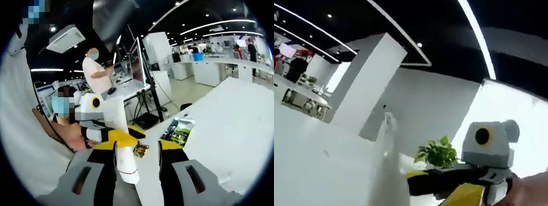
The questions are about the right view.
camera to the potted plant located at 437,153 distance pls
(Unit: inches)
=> The depth is 47 in.
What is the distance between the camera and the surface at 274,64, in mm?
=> 2799 mm, roughly.
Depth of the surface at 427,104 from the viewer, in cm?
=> I'd say 351 cm.
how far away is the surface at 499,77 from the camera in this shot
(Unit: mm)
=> The surface at 499,77 sits about 2966 mm away.
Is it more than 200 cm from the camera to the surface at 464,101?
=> yes
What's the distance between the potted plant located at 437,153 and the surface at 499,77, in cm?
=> About 260 cm.
